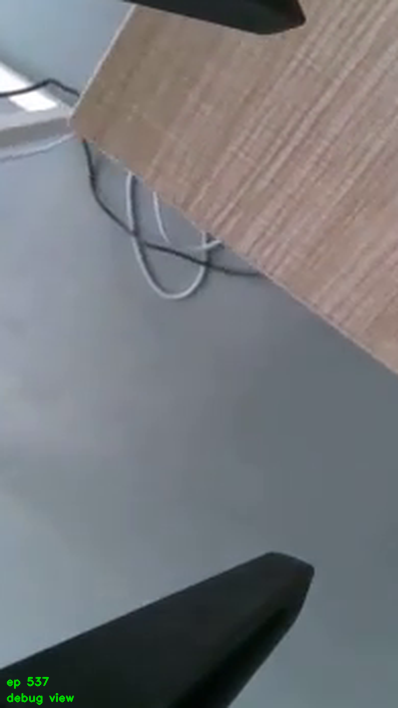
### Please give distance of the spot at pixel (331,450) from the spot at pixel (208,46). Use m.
0.90 metres

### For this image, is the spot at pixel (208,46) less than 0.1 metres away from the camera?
No

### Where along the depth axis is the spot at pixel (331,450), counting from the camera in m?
1.06 metres

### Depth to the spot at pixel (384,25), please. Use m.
0.19 metres

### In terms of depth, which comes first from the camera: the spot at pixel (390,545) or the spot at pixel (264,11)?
The spot at pixel (264,11)

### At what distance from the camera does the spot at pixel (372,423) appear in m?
1.04 metres

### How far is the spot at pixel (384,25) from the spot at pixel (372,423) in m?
0.90 metres

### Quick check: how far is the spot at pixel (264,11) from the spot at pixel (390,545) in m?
1.06 metres

